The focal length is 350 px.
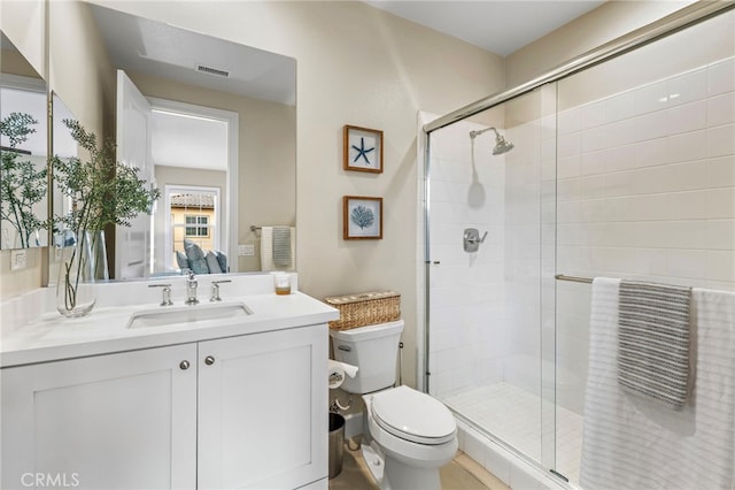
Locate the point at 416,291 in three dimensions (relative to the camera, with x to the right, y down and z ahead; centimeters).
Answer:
(32, 31, 231)

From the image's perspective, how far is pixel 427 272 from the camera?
2334mm

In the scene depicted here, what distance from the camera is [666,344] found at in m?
1.28

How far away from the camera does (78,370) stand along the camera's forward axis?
0.98 meters

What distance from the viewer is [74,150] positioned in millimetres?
1347

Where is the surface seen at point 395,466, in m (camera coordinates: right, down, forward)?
(0.13, 0.98, 1.56)

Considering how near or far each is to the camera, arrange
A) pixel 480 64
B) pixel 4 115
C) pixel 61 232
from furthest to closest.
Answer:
1. pixel 480 64
2. pixel 61 232
3. pixel 4 115

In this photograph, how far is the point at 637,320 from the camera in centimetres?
137

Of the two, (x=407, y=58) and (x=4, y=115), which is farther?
(x=407, y=58)

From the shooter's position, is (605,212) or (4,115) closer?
(4,115)

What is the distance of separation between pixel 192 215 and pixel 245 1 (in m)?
1.10

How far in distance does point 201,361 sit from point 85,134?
102 centimetres

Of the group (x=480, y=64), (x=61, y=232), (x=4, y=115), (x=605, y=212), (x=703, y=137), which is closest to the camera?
(x=4, y=115)

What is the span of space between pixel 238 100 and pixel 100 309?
1.12 metres

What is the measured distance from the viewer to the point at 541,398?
2.08 metres

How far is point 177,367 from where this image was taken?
110cm

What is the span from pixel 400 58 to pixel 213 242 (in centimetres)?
160

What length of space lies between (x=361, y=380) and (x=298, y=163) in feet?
3.92

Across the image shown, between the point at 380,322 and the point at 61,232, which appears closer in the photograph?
the point at 61,232

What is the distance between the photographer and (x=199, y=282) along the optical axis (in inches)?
64.9

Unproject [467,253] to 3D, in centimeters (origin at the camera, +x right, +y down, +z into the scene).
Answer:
(70, 6, 245)

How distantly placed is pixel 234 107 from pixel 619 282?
1918mm

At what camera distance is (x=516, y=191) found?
2404mm
